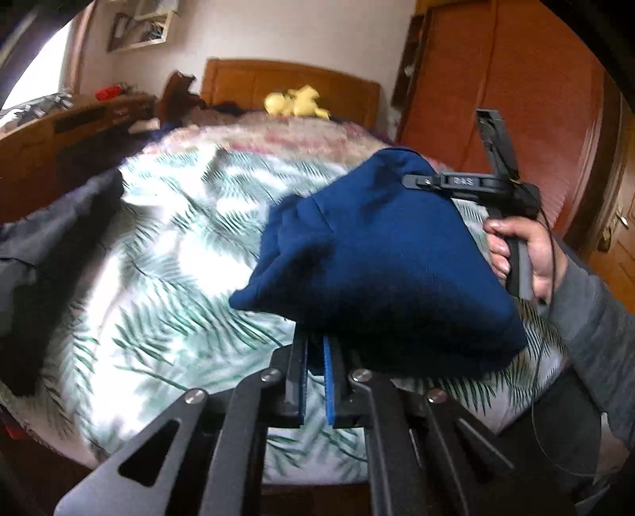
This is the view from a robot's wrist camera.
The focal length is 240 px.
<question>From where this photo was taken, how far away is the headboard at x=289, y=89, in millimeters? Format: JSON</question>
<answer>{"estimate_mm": 1536}</answer>
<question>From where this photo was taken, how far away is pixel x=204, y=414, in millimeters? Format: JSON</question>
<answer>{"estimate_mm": 58}</answer>
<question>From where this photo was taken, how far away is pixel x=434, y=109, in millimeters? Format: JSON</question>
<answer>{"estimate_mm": 1246}</answer>
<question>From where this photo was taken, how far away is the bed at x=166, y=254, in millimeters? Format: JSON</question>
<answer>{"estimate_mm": 247}</answer>
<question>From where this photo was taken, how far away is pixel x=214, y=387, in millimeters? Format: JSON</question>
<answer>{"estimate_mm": 144}</answer>
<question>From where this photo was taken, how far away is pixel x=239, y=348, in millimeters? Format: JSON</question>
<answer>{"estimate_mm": 176}</answer>
